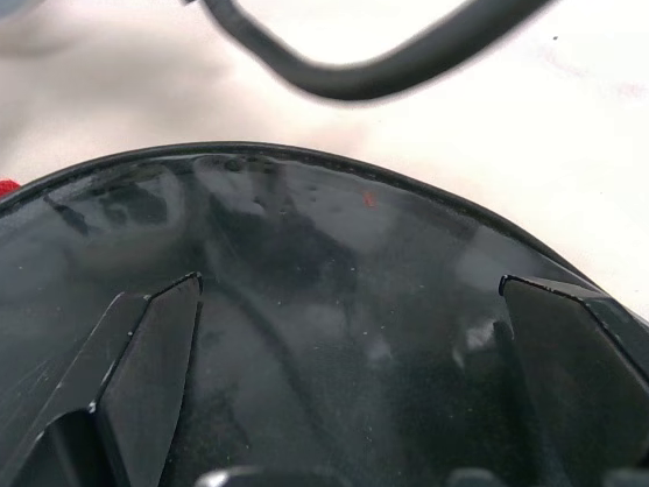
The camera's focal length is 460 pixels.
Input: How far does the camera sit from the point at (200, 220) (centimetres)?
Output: 12.7 centimetres
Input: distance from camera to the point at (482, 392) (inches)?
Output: 3.9 inches
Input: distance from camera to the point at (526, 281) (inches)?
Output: 3.7 inches
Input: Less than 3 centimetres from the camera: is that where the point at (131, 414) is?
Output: no
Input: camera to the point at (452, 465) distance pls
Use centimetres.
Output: 8.9 centimetres
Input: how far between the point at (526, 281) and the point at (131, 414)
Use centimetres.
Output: 7.8 centimetres
